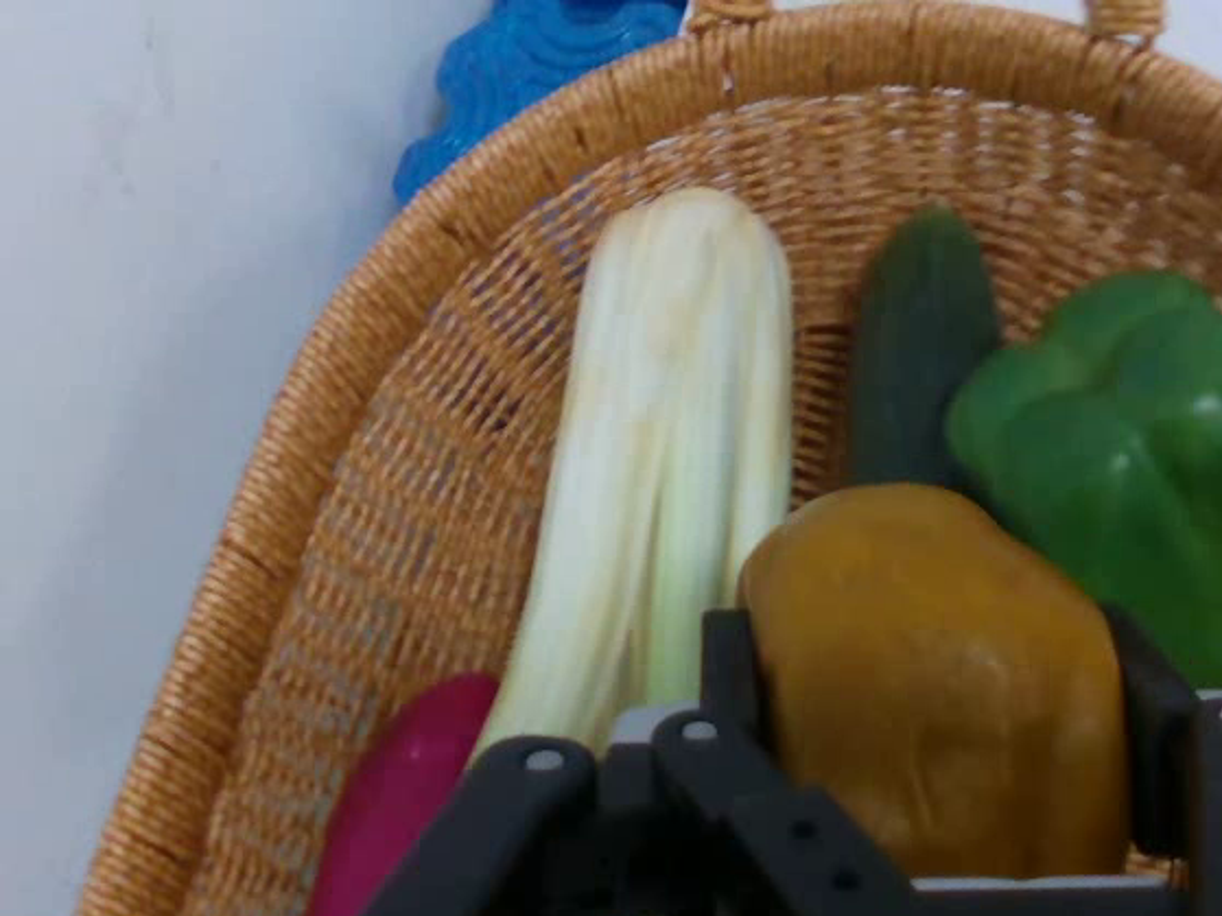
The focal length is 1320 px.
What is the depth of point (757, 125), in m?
0.350
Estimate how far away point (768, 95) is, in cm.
34.4
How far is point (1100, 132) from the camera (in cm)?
32.0
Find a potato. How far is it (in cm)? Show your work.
Location: (943, 678)
Opposite edges: (771, 691), (1120, 672)
Apparent span = sqrt((1120 - 771)**2 + (691 - 672)**2) = 350 px
Actual span ~ 4.4 cm
Depth = focal length * actual span / apparent span = 1320 * 4.4 / 350 = 16.6 cm
